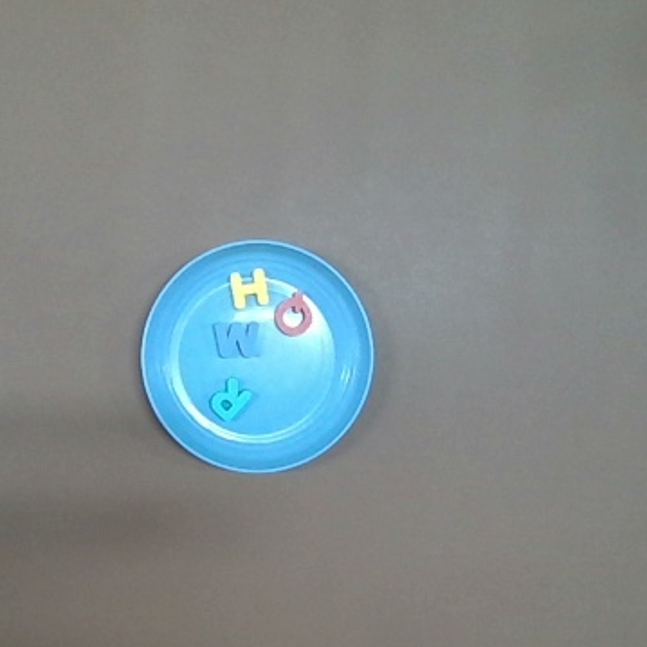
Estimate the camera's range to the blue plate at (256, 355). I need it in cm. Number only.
61
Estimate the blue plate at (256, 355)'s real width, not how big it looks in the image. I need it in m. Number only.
0.20
